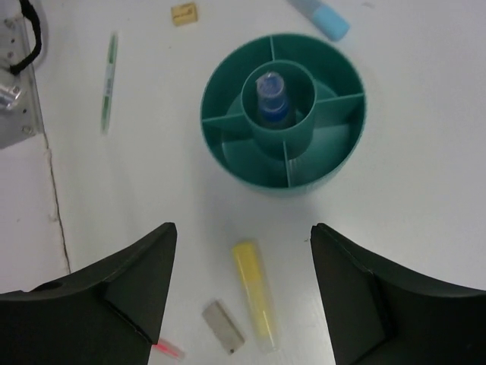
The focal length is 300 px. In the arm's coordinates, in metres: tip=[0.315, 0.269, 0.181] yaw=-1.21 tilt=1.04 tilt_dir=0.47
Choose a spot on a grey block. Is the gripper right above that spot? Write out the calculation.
Grey block: at (222, 325)
Spot straight below the gripper: (275, 235)
Error right in the image ≈ -0.060 m
Error up in the image ≈ -0.097 m
Image right, in the arm's axes = (cos(yaw), sin(yaw)) = (cos(-1.21), sin(-1.21)) = (0.353, -0.936)
Image up, in the arm's axes = (-sin(yaw), cos(yaw)) = (0.936, 0.353)
Move = error right × image right + error up × image up = -0.060 × (0.353, -0.936) + (-0.097) × (0.936, 0.353) = (-0.112, 0.022) m
Target = tip + move = (0.315, 0.269) + (-0.112, 0.022) = (0.203, 0.291) m
Length of the move = √((-0.112)² + 0.022²) = 0.114 m
Lined up (within 0.02 m)? 0.114 ≥ 0.02, so no
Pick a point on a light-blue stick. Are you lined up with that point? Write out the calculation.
Light-blue stick: at (323, 15)
Spot straight below the gripper: (275, 235)
Error right in the image ≈ 0.065 m
Error up in the image ≈ 0.260 m
Image right, in the arm's axes = (cos(yaw), sin(yaw)) = (cos(-1.21), sin(-1.21)) = (0.353, -0.936)
Image up, in the arm's axes = (-sin(yaw), cos(yaw)) = (0.936, 0.353)
Move = error right × image right + error up × image up = 0.065 × (0.353, -0.936) + 0.260 × (0.936, 0.353) = (0.266, 0.031) m
Target = tip + move = (0.315, 0.269) + (0.266, 0.031) = (0.581, 0.300) m
Length of the move = √(0.266² + 0.031²) = 0.268 m
Lined up (within 0.02 m)? 0.268 ≥ 0.02, so no
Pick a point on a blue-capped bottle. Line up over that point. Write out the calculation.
Blue-capped bottle: at (271, 99)
Spot straight below the gripper: (275, 235)
Error right in the image ≈ 0.011 m
Error up in the image ≈ 0.090 m
Image right, in the arm's axes = (cos(yaw), sin(yaw)) = (cos(-1.21), sin(-1.21)) = (0.353, -0.936)
Image up, in the arm's axes = (-sin(yaw), cos(yaw)) = (0.936, 0.353)
Move = error right × image right + error up × image up = 0.011 × (0.353, -0.936) + 0.090 × (0.936, 0.353) = (0.088, 0.021) m
Target = tip + move = (0.315, 0.269) + (0.088, 0.021) = (0.403, 0.290) m
Length of the move = √(0.088² + 0.021²) = 0.090 m
Already lined up (within 0.02 m)? 0.090 ≥ 0.02, so no
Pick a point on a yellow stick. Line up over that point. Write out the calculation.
Yellow stick: at (254, 292)
Spot straight below the gripper: (275, 235)
Error right in the image ≈ -0.024 m
Error up in the image ≈ -0.061 m
Image right, in the arm's axes = (cos(yaw), sin(yaw)) = (cos(-1.21), sin(-1.21)) = (0.353, -0.936)
Image up, in the arm's axes = (-sin(yaw), cos(yaw)) = (0.936, 0.353)
Move = error right × image right + error up × image up = -0.024 × (0.353, -0.936) + (-0.061) × (0.936, 0.353) = (-0.066, 0.001) m
Target = tip + move = (0.315, 0.269) + (-0.066, 0.001) = (0.249, 0.270) m
Length of the move = √((-0.066)² + 0.001²) = 0.066 m
Already lined up (within 0.02 m)? 0.066 ≥ 0.02, so no
